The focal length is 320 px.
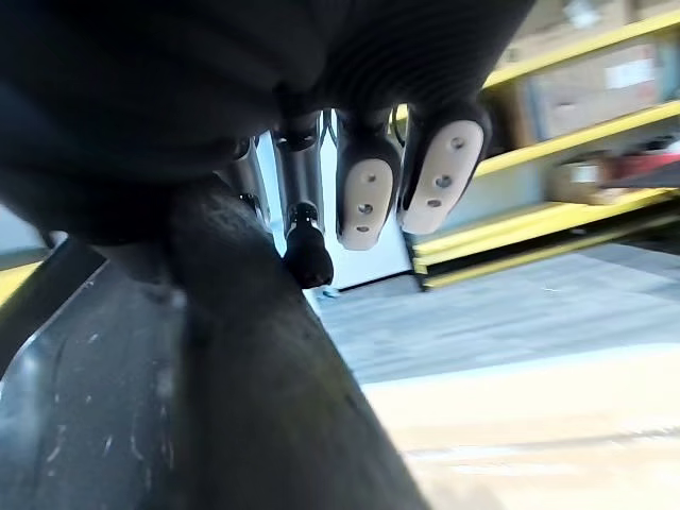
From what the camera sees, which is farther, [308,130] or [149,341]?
[308,130]

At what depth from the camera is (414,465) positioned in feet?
0.618

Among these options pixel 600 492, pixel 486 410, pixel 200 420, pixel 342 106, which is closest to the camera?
pixel 200 420

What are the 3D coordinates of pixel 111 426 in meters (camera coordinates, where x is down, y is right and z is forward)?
(0.029, -0.040, 0.058)

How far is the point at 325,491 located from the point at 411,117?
7.9cm

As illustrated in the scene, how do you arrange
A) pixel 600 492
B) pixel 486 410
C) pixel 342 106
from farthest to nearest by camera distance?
pixel 486 410 > pixel 600 492 > pixel 342 106

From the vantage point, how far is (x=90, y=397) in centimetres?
6.3

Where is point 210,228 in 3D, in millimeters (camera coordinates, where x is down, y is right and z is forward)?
(-9, -26, 71)

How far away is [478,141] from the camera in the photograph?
0.260 feet

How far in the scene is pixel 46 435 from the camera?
2.54 inches

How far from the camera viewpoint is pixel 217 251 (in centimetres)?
6.9

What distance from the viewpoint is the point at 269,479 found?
4.2cm

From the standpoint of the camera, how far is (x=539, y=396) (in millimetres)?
198

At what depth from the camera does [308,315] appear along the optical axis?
0.070 metres

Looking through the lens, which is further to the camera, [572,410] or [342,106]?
[572,410]

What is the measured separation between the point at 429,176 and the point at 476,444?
0.175m

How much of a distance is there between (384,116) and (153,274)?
2.57 inches

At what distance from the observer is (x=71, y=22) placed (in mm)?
36

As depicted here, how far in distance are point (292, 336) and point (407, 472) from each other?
0.029 meters

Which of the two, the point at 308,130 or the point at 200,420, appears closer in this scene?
the point at 200,420

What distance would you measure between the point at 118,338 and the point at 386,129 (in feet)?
0.262

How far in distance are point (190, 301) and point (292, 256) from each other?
1.52 inches

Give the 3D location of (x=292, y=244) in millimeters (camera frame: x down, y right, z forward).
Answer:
(-7, -11, 97)
